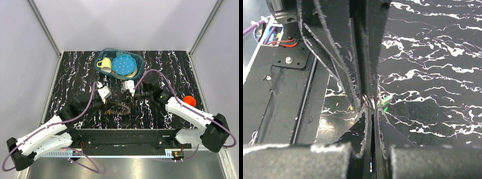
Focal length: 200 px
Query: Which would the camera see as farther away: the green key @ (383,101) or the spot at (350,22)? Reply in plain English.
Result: That's the green key @ (383,101).
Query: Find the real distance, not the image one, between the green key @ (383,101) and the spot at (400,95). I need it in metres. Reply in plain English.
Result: It's about 0.040 meters.
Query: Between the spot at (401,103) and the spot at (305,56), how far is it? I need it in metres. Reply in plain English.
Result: They're about 0.229 meters apart.
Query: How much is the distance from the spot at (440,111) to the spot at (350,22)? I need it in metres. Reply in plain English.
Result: Approximately 0.342 meters.
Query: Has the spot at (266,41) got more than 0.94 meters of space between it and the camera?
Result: no
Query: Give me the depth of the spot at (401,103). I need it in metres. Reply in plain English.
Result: Roughly 0.408 meters from the viewpoint.
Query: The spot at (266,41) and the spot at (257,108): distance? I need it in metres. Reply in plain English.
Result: Looks like 0.165 meters.
